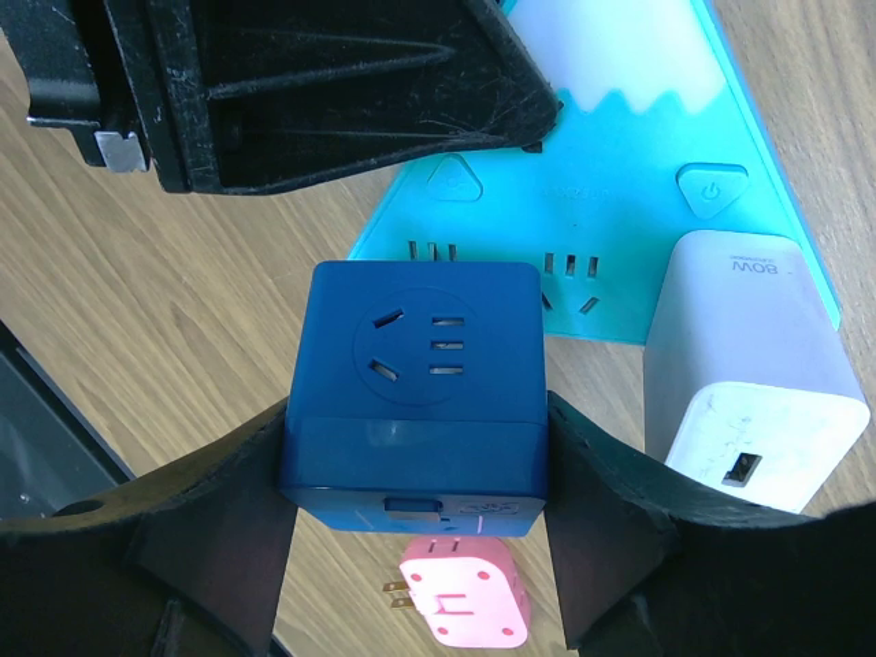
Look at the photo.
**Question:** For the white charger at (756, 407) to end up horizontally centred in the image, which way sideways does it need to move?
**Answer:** left

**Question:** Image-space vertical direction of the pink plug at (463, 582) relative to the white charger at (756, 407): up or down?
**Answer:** down

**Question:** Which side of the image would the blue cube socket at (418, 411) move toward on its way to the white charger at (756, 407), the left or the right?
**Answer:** right

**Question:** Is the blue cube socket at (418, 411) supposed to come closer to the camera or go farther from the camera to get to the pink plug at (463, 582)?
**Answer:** farther

